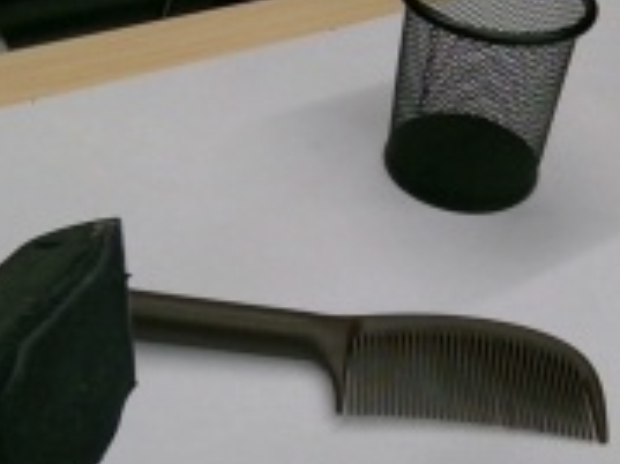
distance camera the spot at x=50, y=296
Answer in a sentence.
I'd estimate 83 mm.

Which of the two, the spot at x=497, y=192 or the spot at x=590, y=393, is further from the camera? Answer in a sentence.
The spot at x=497, y=192 is further.

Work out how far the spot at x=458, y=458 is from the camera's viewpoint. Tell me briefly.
Maybe 271 mm.

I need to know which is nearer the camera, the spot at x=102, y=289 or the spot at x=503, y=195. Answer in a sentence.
That would be the spot at x=102, y=289.

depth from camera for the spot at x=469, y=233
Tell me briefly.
365 mm.

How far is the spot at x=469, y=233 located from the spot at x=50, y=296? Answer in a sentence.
It's about 301 mm.

